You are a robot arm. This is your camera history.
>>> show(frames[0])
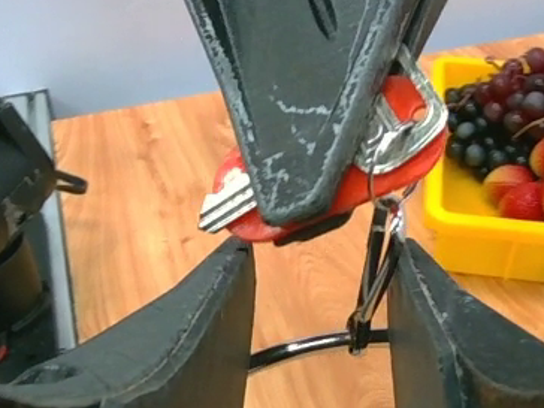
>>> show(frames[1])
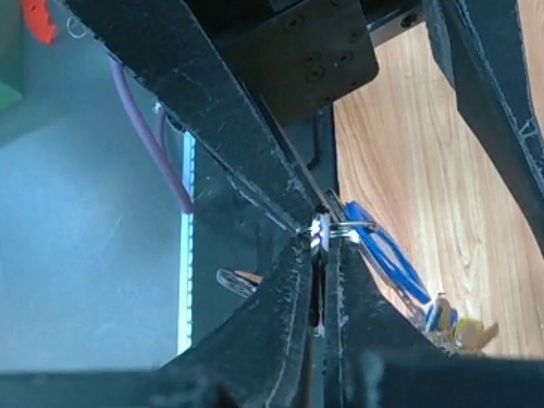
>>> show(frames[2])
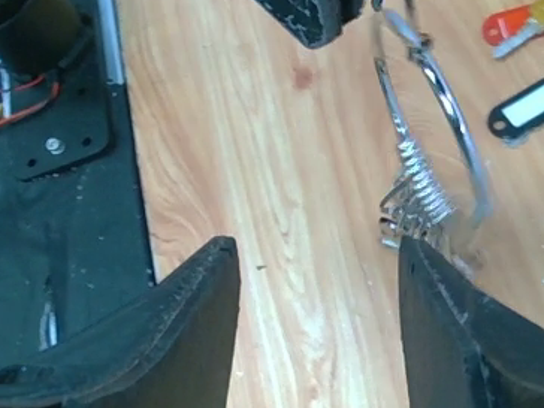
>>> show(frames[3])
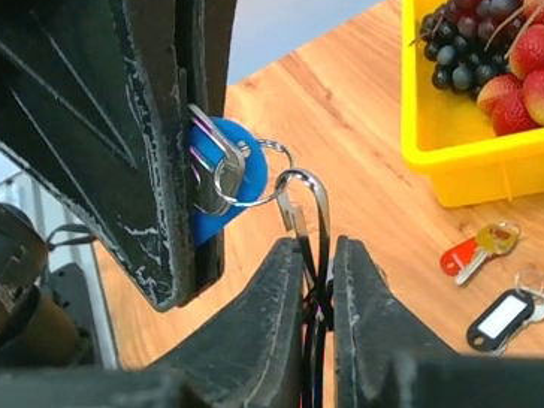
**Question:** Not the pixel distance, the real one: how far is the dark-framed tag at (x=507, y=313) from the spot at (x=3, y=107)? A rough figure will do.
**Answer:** 31 centimetres

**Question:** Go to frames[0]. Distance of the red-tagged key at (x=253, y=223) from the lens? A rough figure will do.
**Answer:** About 12 centimetres.

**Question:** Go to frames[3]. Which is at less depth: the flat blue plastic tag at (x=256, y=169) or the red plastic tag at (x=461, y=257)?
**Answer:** The flat blue plastic tag is in front.

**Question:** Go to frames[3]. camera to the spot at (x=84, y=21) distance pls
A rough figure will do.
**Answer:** 14 centimetres, roughly.

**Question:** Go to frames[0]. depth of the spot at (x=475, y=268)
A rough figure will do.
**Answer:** Depth: 46 centimetres.

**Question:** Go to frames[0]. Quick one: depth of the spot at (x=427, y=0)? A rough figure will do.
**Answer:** The depth is 12 centimetres.

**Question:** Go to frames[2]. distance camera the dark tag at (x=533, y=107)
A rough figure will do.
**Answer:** Depth: 34 centimetres.

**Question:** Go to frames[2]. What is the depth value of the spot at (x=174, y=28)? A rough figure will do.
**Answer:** Around 44 centimetres.

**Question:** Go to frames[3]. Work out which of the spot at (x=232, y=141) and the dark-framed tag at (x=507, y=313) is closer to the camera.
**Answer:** The spot at (x=232, y=141) is closer to the camera.

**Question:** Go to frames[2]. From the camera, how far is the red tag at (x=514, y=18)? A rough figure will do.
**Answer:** Roughly 36 centimetres.

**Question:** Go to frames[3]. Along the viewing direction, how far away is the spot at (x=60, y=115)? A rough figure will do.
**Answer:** Its depth is about 16 centimetres.

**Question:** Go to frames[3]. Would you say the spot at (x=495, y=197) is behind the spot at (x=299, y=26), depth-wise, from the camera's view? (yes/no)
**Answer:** No

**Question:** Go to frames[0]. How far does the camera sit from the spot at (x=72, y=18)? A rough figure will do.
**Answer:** 65 centimetres or so.

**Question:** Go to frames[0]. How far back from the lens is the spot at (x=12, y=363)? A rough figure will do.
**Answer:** The depth is 42 centimetres.

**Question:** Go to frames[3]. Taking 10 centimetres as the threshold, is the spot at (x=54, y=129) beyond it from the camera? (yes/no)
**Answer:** Yes

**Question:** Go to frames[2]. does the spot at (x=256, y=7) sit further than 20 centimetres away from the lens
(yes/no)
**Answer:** Yes

